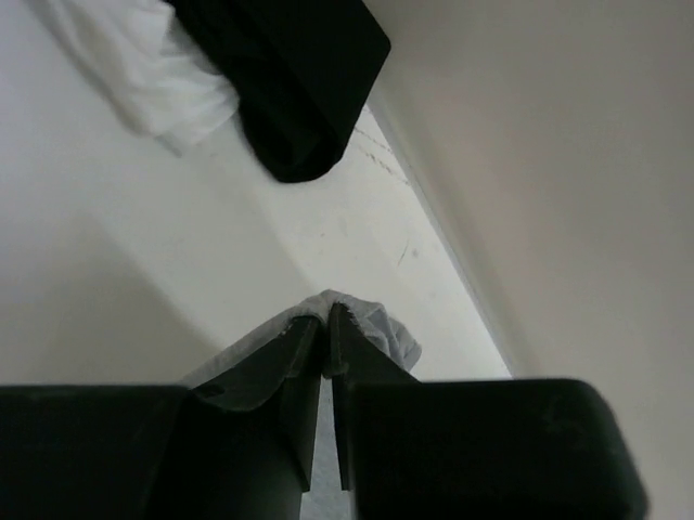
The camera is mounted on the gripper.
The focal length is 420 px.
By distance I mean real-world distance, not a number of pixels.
> Find the distance between the spot at (201,31) and the spot at (205,63).
The distance is about 1.8cm.
> Find the distance between the spot at (420,182) and the spot at (601,269).
The distance is about 19.4cm.
> Find the distance between the spot at (350,114) and the spot at (487,313).
The distance is about 29.5cm.
> Find the depth of the spot at (601,269).
It's about 40.2cm away.
> depth from camera for the spot at (205,63)
Estimated at 27.0cm.
